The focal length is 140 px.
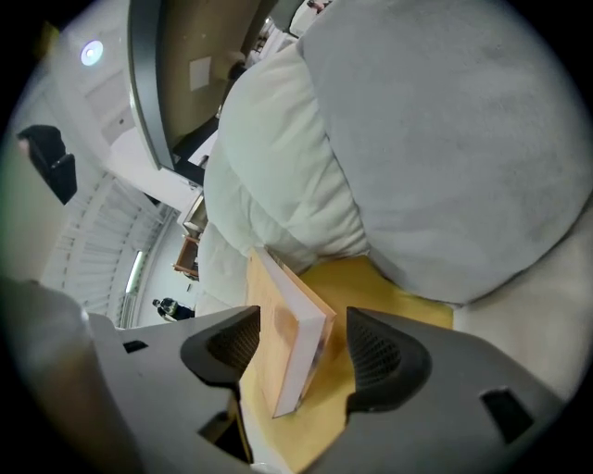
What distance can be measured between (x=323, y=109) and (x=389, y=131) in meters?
0.07

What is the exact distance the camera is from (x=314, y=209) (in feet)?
0.57

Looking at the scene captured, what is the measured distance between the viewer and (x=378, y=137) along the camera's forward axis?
0.262 feet

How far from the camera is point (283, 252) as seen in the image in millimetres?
275

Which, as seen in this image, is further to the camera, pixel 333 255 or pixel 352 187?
pixel 333 255

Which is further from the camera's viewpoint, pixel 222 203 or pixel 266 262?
pixel 222 203

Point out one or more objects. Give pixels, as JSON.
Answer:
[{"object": "grey pillow", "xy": [445, 138]}]

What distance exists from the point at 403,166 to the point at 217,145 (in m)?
0.35

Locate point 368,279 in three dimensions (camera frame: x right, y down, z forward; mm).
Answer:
(84, 52, 157)

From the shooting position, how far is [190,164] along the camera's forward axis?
389 millimetres

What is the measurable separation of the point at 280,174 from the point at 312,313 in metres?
0.16

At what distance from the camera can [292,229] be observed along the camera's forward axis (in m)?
0.23

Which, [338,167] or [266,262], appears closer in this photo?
[338,167]

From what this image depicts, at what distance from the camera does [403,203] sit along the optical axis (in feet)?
0.29

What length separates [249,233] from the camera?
290mm

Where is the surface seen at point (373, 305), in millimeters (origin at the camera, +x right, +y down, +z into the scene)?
(79, 74, 130)

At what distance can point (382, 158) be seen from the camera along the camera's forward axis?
8.7cm

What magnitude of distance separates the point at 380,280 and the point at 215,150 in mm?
401
